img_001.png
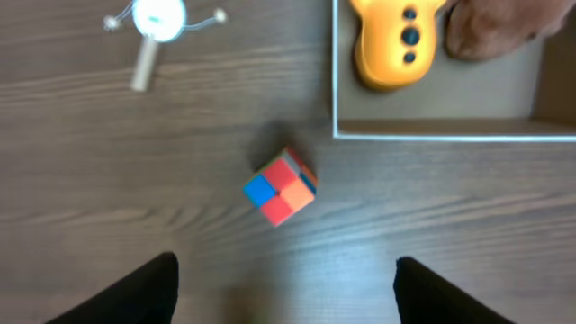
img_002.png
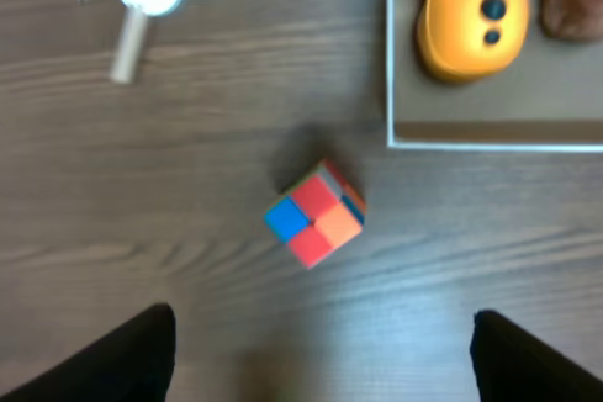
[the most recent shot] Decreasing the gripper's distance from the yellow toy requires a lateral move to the right.
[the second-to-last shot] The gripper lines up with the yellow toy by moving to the right.
